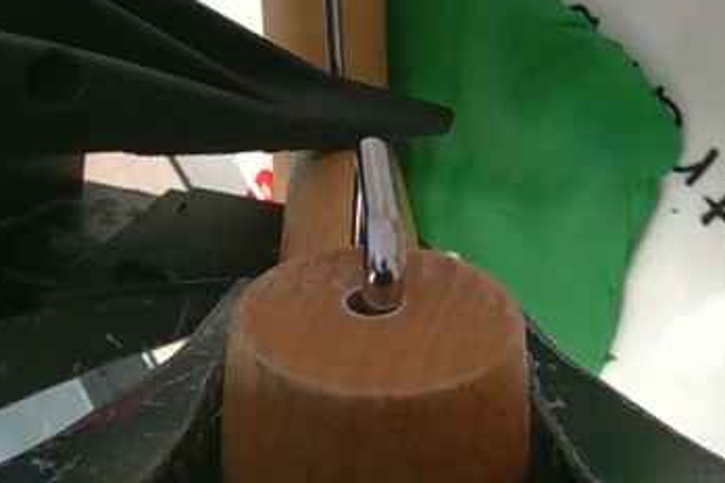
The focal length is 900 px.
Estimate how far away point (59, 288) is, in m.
0.15
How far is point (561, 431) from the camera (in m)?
0.09
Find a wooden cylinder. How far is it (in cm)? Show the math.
Pixel: (371, 400)
Edges: (223, 456), (528, 456)
Size in pixels = 528 - 223 = 305 px
True size: about 2.6 cm
Depth = focal length * true size / size in pixels = 900 * 2.6 / 305 = 7.7 cm
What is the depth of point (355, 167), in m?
0.17
